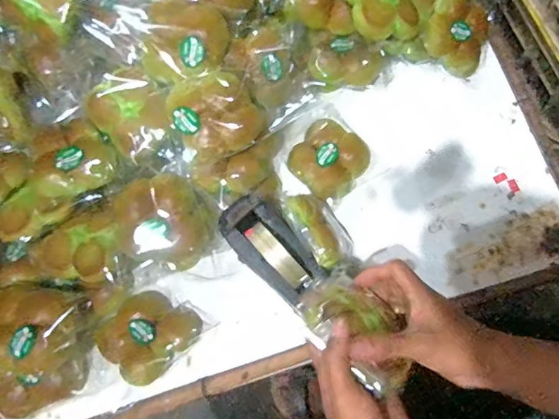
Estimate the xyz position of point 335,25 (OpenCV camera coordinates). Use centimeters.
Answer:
(8.6, -26.9, 68.4)

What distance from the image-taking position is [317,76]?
704 millimetres

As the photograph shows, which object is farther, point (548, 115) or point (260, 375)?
point (548, 115)

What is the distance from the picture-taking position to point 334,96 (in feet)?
2.366

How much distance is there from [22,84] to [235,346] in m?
0.521

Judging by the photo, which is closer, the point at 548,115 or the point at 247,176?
the point at 247,176

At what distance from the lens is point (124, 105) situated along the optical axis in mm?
675

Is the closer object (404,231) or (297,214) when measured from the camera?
(297,214)

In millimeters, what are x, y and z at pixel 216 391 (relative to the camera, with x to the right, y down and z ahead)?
(-81, 248, 651)

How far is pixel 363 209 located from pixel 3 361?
0.502m

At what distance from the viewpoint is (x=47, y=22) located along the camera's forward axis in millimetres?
687

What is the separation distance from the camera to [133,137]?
66.7cm

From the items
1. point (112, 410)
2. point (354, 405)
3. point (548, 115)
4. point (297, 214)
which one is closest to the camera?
point (354, 405)

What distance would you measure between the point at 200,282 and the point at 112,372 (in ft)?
0.553

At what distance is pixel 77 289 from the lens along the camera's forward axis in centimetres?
66.8

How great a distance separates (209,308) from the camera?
0.691m

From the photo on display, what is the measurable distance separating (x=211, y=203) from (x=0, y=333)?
30.2cm

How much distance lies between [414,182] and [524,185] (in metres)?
0.163

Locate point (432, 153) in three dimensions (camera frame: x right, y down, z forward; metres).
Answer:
(0.237, -0.086, 0.695)

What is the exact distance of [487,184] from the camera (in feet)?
2.187

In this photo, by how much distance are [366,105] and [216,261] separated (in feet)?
1.076

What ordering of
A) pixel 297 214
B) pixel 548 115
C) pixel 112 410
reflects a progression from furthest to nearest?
1. pixel 548 115
2. pixel 112 410
3. pixel 297 214

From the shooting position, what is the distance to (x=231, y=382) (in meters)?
0.649
